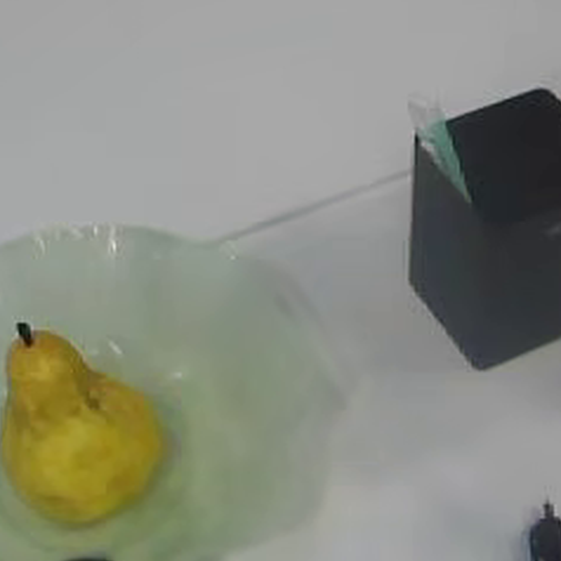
If the yellow pear must end up exactly halfway across the photo, which way does it travel, left or right?
[A] right
[B] left
A
Stitching this image onto the right end of a panorama, would the yellow pear sit nearer the stitch line than the far edge?
[A] yes
[B] no
A
